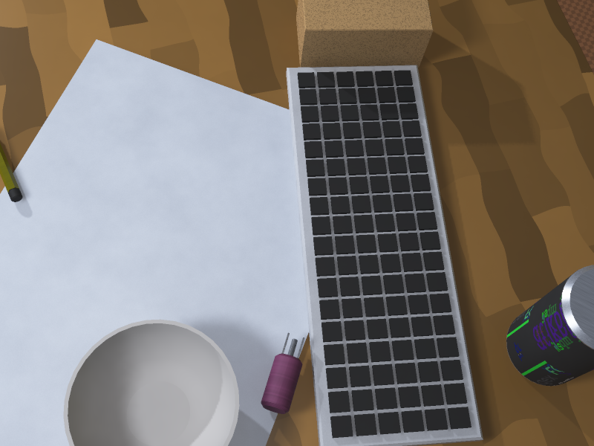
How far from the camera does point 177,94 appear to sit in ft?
2.25

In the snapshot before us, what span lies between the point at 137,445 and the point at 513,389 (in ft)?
1.01

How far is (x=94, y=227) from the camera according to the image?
2.047 feet

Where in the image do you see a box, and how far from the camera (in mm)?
(362, 32), 663 mm

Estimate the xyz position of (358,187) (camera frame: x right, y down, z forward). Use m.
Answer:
(0.055, -0.032, 0.643)

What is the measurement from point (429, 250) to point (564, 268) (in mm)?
128

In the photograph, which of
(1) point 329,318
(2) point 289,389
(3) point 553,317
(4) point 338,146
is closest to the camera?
(3) point 553,317

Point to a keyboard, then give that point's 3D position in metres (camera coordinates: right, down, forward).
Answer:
[377,262], at (0.069, 0.034, 0.615)

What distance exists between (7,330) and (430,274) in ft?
1.16

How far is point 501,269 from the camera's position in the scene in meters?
0.64

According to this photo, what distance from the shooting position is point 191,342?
1.828 ft

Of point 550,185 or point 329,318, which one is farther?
point 550,185

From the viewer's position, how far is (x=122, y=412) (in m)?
0.56

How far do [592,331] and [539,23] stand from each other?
39.1 cm

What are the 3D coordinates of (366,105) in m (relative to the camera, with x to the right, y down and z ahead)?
(0.066, -0.112, 0.678)

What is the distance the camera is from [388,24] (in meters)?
0.67

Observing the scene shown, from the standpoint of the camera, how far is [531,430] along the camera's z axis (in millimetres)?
585

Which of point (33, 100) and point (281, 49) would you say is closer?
point (33, 100)

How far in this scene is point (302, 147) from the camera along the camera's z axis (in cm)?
65.8
